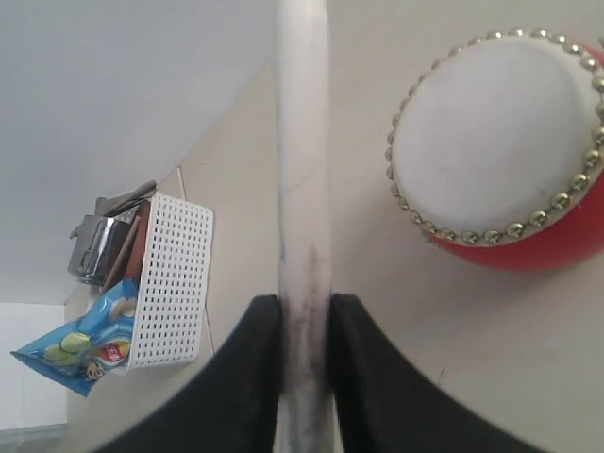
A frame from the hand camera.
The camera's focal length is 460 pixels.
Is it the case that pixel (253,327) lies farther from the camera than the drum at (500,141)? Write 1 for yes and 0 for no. 0
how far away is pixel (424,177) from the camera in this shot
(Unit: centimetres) Roughly 26.5 cm.
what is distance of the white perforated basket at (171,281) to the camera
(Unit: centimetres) Roughly 55.2 cm.
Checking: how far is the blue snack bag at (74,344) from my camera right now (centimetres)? Roughly 48.9 cm.
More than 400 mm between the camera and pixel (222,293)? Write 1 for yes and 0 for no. 1
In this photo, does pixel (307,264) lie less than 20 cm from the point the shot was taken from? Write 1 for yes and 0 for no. 1
